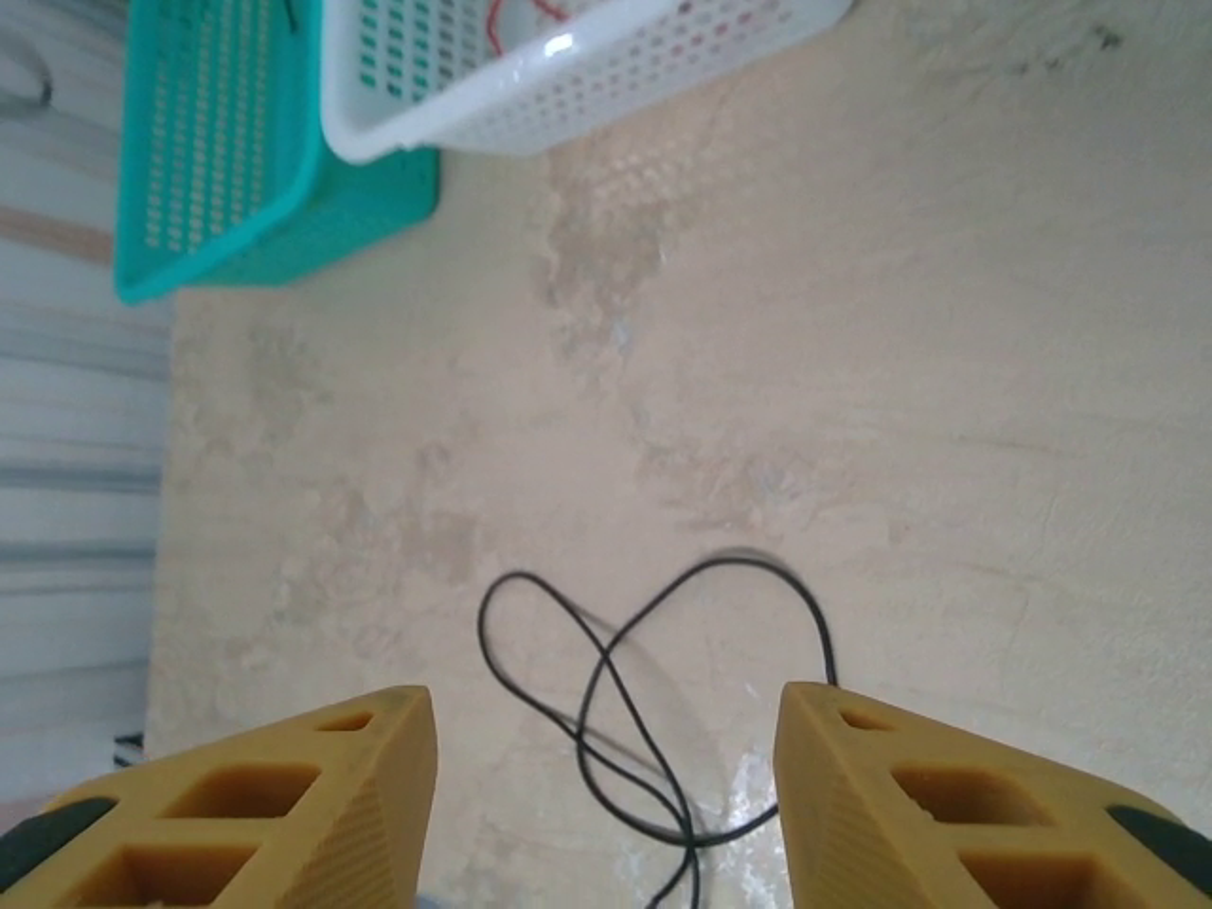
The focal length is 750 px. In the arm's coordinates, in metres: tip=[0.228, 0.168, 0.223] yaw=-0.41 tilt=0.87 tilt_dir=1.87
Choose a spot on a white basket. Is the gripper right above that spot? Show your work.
White basket: pixel (413, 74)
Spot straight below the gripper: (985, 619)
Error right in the image ≈ -0.233 m
Error up in the image ≈ 0.270 m
Image right, in the arm's axes = (cos(yaw), sin(yaw)) = (cos(-0.41), sin(-0.41)) = (0.917, -0.399)
Image up, in the arm's axes = (-sin(yaw), cos(yaw)) = (0.399, 0.917)
Move = error right × image right + error up × image up = -0.233 × (0.917, -0.399) + 0.270 × (0.399, 0.917) = (-0.106, 0.341) m
Target = tip + move = (0.228, 0.168) + (-0.106, 0.341) = (0.122, 0.509) m
Distance to move = √((-0.106)² + 0.341²) = 0.357 m
Lined up (within 0.02 m)? 0.357 ≥ 0.02, so no
